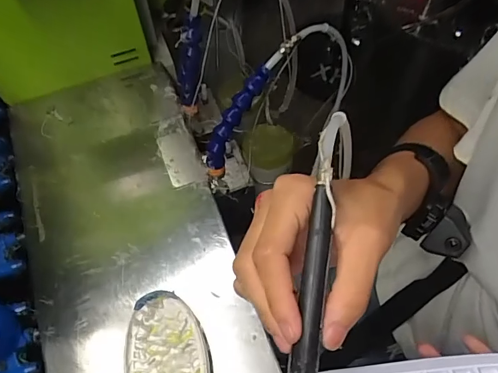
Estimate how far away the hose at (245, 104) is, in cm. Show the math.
Opposite edges: (295, 35), (214, 176)
Physical size ≈ 19.4 cm
Apparent size = √((295 − 214)² + (176 − 35)²) = 163 px
Focal length ≈ 420 px
Depth = focal length × physical size ÷ apparent size = 420 × 19.4 ÷ 163 = 50.0 cm
